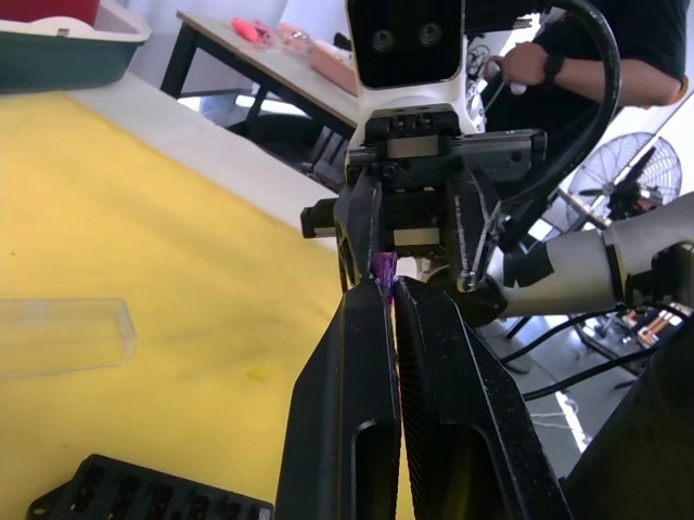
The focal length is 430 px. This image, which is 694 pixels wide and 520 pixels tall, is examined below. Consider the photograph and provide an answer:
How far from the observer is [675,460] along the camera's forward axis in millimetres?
234

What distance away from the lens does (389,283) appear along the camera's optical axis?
9.7cm

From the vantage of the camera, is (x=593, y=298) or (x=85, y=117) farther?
(x=85, y=117)

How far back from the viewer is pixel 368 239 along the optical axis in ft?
0.389

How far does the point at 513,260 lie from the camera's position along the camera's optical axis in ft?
1.091

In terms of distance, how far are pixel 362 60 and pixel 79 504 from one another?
0.682ft

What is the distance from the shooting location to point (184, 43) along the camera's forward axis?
3.274ft

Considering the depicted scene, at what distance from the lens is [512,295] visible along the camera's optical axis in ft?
1.054

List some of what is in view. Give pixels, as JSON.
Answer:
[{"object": "clear cover", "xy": [64, 336]}]

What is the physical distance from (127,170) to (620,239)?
0.434 meters

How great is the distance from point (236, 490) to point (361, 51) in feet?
0.747

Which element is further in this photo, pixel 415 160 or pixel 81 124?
pixel 81 124

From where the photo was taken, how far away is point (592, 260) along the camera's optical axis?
0.308 m

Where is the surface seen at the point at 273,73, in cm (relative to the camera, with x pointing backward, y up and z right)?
(-97.2, 42.2, -16.8)

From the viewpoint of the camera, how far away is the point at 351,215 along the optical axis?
13.6 centimetres

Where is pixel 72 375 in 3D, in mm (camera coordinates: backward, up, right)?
(-238, -66, -154)

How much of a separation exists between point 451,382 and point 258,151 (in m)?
0.612

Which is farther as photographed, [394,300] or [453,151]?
[453,151]
